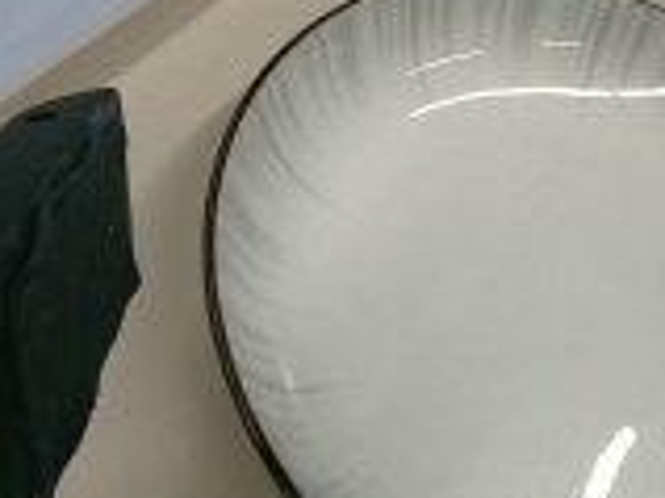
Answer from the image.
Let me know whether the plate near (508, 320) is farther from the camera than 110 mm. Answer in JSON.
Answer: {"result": true}
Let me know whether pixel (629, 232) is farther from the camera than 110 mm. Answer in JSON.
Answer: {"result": true}
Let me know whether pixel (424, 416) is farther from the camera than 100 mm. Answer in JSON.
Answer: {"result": true}
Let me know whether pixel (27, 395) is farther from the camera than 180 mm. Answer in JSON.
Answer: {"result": false}
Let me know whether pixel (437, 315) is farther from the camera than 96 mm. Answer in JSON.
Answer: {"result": true}
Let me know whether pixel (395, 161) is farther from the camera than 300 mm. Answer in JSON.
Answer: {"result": false}
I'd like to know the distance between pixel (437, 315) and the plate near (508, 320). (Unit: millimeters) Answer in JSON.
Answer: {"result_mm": 18}
